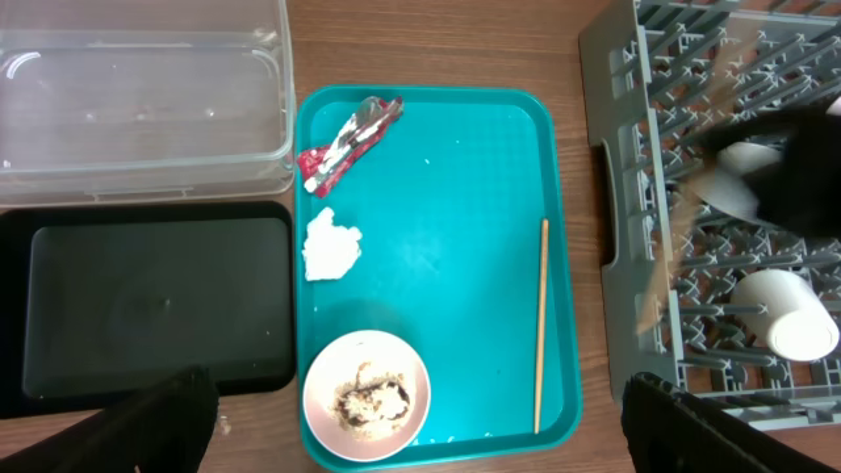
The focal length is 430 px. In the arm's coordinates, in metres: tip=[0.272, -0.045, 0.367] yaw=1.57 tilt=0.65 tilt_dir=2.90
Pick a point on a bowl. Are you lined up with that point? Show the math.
Bowl: at (372, 347)
Going straight down, the gripper lands at: (360, 330)
Gap right in the image ≈ 0.014 m
Gap up in the image ≈ -0.017 m
Image right, in the arm's axes = (cos(yaw), sin(yaw)) = (cos(1.57), sin(1.57)) = (0.001, 1.000)
Image up, in the arm's axes = (-sin(yaw), cos(yaw)) = (-1.000, 0.001)
Move = gap right · image right + gap up · image up = 0.014 · (0.001, 1.000) + (-0.017) · (-1.000, 0.001) = (0.017, 0.014) m
Goal = tip + move = (0.272, -0.045) + (0.017, 0.014) = (0.289, -0.031) m
Distance to move = √(0.017² + 0.014²) = 0.022 m
Lined up (within 0.02 m)? 0.022 ≥ 0.02, so no
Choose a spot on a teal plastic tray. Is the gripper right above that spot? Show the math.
Teal plastic tray: at (448, 195)
Going straight down, the gripper lands at: (360, 330)
Gap right in the image ≈ 0.099 m
Gap up in the image ≈ 0.153 m
Image right, in the arm's axes = (cos(yaw), sin(yaw)) = (cos(1.57), sin(1.57)) = (0.001, 1.000)
Image up, in the arm's axes = (-sin(yaw), cos(yaw)) = (-1.000, 0.001)
Move = gap right · image right + gap up · image up = 0.099 · (0.001, 1.000) + 0.153 · (-1.000, 0.001) = (-0.153, 0.099) m
Goal = tip + move = (0.272, -0.045) + (-0.153, 0.099) = (0.119, 0.054) m
Distance to move = √((-0.153)² + 0.099²) = 0.182 m
Lined up (within 0.02 m)? 0.182 ≥ 0.02, so no
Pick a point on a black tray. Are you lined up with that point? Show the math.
Black tray: at (147, 288)
Going straight down, the gripper lands at: (360, 330)
Gap right in the image ≈ -0.214 m
Gap up in the image ≈ 0.040 m
Image right, in the arm's axes = (cos(yaw), sin(yaw)) = (cos(1.57), sin(1.57)) = (0.001, 1.000)
Image up, in the arm's axes = (-sin(yaw), cos(yaw)) = (-1.000, 0.001)
Move = gap right · image right + gap up · image up = -0.214 · (0.001, 1.000) + 0.040 · (-1.000, 0.001) = (-0.040, -0.214) m
Goal = tip + move = (0.272, -0.045) + (-0.040, -0.214) = (0.232, -0.259) m
Distance to move = √((-0.040)² + (-0.214)²) = 0.218 m
Lined up (within 0.02 m)? 0.218 ≥ 0.02, so no
